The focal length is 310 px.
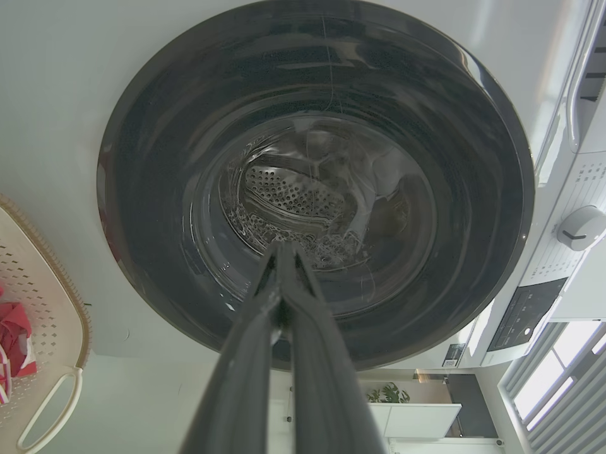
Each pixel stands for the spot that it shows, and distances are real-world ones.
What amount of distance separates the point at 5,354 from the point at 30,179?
0.770 feet

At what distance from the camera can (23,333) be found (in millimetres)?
380

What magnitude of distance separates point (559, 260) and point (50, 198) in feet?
2.33

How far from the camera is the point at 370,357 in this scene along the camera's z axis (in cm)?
47.4

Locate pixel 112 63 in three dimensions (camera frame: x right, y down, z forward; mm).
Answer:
(-193, -167, 299)

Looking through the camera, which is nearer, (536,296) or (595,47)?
(595,47)

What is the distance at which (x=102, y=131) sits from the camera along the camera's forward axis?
1.086 feet

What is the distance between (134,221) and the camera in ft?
1.17

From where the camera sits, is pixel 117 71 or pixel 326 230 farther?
pixel 326 230

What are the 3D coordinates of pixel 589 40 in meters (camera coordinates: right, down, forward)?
(0.277, -0.181, 0.306)

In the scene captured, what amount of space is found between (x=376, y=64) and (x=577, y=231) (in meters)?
0.34

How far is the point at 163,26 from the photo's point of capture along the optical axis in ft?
0.93

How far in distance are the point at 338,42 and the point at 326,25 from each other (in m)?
0.02

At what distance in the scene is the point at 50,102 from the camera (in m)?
0.32

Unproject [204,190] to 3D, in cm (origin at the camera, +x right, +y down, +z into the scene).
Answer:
(-12.1, -4.5, 37.3)

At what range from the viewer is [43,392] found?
0.38 m

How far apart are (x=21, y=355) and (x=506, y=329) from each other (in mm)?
748

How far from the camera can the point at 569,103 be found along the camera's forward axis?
335 mm

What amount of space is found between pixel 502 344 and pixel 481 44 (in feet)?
1.65

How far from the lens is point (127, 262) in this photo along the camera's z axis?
1.233 ft
